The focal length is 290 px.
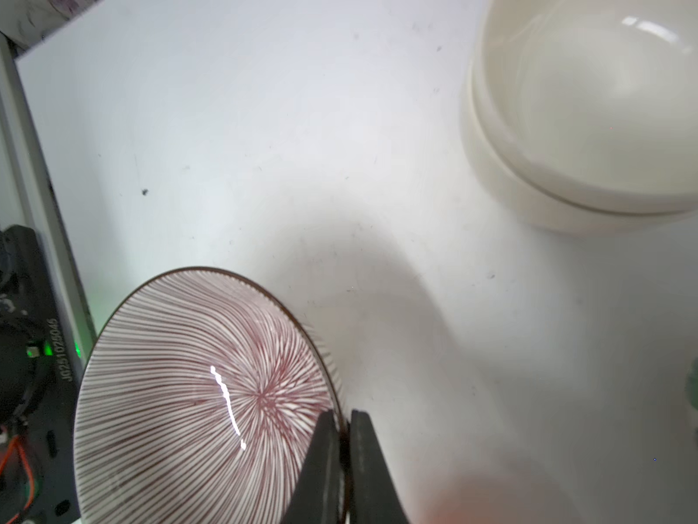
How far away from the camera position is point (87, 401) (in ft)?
0.368

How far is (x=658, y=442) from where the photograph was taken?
0.485ft

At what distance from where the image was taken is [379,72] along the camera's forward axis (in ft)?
0.670

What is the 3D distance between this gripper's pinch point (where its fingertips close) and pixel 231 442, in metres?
0.067

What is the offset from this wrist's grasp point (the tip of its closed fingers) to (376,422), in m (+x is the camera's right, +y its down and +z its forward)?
(0.018, 0.033, 0.070)

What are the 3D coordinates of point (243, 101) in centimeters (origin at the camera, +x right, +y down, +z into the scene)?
(-7.9, -11.2, 21.6)

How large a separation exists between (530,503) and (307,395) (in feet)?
0.407

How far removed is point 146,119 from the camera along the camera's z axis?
22.6cm

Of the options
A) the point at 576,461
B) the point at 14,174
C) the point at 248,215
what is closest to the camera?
the point at 576,461

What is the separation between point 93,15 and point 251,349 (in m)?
0.335

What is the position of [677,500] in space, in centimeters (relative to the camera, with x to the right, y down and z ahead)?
(15.3, 10.4, 14.3)

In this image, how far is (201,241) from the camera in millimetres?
199

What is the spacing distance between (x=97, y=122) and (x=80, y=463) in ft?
0.799

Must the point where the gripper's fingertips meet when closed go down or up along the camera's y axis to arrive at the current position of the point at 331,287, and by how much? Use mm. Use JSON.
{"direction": "up", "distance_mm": 36}

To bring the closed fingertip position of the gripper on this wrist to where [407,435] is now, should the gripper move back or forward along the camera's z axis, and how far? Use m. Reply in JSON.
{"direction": "forward", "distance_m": 0.067}

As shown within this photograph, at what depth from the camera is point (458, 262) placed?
17.3 cm

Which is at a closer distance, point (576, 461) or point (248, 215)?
point (576, 461)

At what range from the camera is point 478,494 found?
0.503ft

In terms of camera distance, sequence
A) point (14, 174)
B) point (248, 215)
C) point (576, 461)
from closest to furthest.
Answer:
point (576, 461)
point (248, 215)
point (14, 174)

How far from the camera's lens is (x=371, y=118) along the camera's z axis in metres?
0.198

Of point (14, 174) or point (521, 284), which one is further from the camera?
point (14, 174)

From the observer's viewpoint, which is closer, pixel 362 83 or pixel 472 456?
pixel 472 456

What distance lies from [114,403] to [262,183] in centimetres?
13.9

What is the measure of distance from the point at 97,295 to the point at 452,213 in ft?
0.817

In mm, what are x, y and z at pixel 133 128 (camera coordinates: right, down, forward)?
(-172, -99, 226)

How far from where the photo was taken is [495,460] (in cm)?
15.5

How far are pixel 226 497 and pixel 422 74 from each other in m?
0.246
